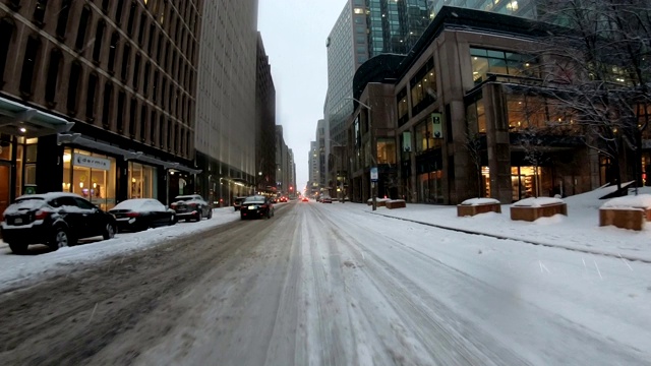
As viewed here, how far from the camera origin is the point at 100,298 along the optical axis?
4234mm

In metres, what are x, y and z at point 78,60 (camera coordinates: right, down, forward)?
(-14.96, -7.43, 18.55)

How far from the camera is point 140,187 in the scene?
26078 millimetres

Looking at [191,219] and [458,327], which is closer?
[458,327]

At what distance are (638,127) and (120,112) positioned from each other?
1171 inches

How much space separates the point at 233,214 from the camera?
93.9 feet

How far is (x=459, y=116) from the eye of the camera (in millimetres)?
27391

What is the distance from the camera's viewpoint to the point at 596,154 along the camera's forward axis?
2622cm

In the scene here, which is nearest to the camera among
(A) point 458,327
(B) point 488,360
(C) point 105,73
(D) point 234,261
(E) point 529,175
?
(B) point 488,360

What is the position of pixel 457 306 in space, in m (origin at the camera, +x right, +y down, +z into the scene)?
(1.56, 1.47, 3.63)

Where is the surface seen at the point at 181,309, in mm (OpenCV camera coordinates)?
(-1720, 1513, 3654)

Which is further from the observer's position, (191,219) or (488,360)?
(191,219)

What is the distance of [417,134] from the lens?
35.6 meters

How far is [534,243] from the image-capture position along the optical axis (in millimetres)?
7457

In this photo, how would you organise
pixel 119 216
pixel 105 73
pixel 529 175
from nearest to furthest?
pixel 119 216
pixel 105 73
pixel 529 175

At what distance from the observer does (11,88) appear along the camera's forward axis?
47.3 ft

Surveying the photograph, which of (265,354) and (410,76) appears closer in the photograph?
(265,354)

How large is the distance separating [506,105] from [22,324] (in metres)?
28.7

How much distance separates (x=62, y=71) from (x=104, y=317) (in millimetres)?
20066

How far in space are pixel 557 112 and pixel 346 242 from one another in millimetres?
11009

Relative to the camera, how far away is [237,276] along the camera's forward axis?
209 inches

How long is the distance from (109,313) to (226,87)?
54102 mm

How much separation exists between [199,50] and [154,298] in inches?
1676
